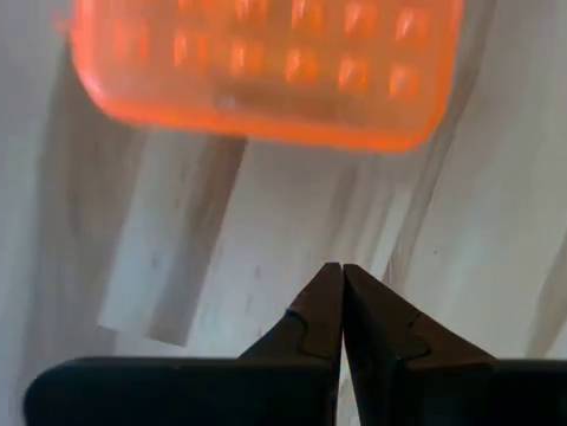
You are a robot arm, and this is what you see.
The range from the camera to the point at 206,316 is 20.1 centimetres.
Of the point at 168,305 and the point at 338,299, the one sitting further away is the point at 168,305.
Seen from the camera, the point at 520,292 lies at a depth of 20.8 centimetres.
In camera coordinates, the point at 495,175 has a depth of 19.7 centimetres.
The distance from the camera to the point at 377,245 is 20.0 centimetres.
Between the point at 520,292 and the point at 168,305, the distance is 19.5 centimetres.
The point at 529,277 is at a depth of 20.7 centimetres.
